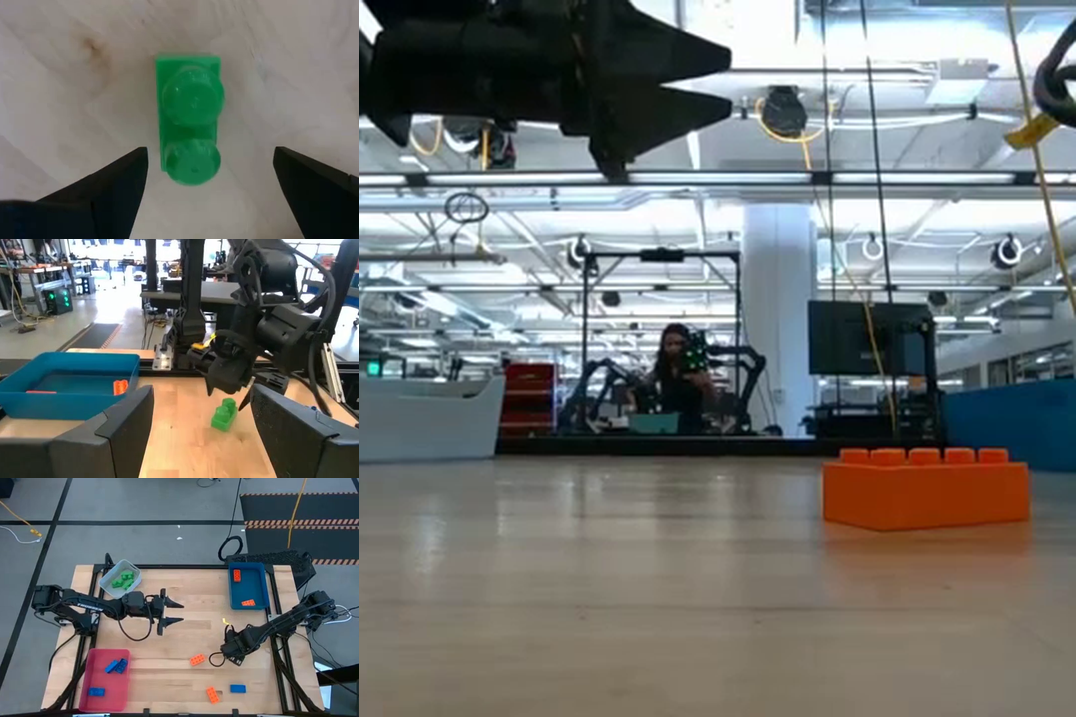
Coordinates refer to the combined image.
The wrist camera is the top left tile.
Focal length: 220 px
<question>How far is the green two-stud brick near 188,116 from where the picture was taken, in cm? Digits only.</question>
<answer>9</answer>
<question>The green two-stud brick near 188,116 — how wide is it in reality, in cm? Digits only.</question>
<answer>3</answer>
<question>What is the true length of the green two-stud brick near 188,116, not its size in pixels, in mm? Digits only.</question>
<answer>62</answer>
